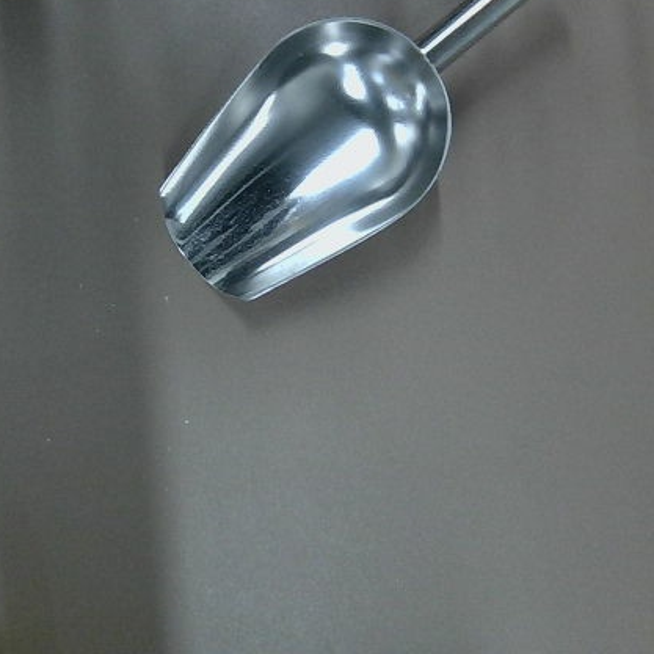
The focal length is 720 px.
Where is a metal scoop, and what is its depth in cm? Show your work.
Position in the image: (328, 145)
Edge pixels: (324, 20), (447, 143)
Size in the image = sqrt((447 - 324)^2 + (143 - 20)^2) = 174 px
Real size ≈ 7.8 cm
Depth = focal length * real size / size in the image = 720 * 7.8 / 174 = 32.3 cm
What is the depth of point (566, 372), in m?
0.366
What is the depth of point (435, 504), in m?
0.366
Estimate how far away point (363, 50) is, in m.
0.330
